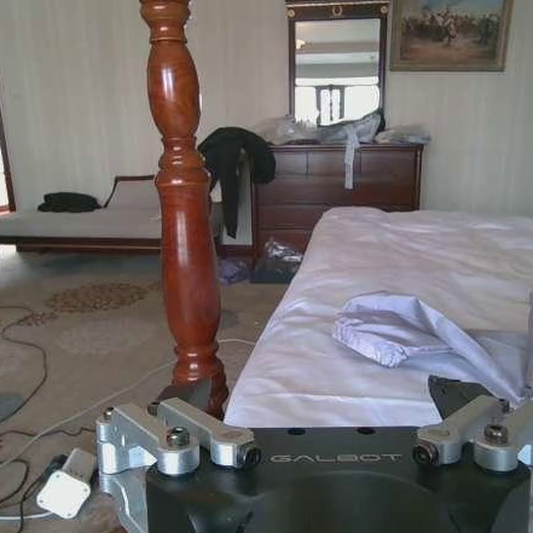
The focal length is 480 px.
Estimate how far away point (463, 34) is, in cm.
337.4
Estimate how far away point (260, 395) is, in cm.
48.5
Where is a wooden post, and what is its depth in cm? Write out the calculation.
Position in the image: (190, 277)
Edge pixels: (160, 200), (207, 196)
Size in the image = sqrt((207 - 160)^2 + (200 - 196)^2) = 47 px
Real size ≈ 7.4 cm
Distance = focal length * real size / size in the image = 480 * 7.4 / 47 = 75.6 cm
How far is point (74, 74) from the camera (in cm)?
376.3
